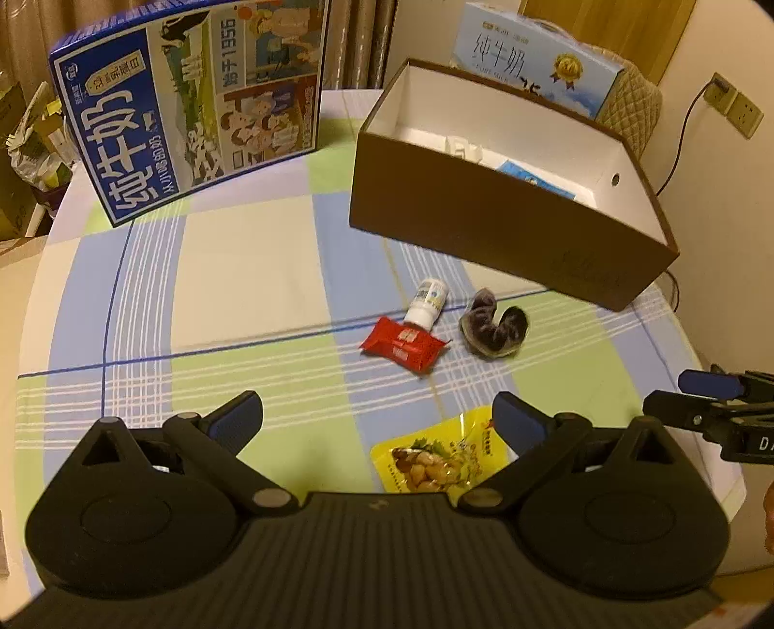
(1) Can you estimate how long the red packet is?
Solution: 5.8 centimetres.
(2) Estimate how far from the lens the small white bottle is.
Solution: 30.7 centimetres.
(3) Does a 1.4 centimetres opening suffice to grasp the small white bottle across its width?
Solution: No.
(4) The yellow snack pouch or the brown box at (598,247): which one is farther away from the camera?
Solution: The brown box.
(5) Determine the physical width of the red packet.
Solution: 3.1 centimetres.
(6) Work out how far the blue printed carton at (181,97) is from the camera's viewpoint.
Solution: 26.1 centimetres.
